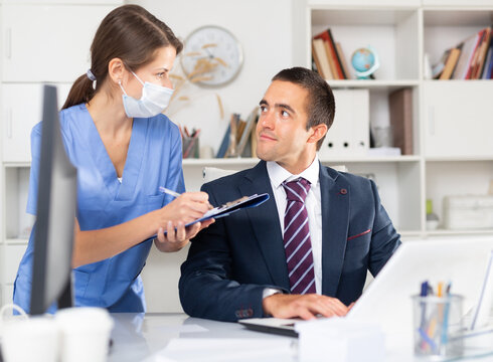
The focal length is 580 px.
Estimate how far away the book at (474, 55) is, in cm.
326.6
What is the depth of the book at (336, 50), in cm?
323.0
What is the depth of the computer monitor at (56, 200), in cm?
79.7
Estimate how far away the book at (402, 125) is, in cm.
332.2
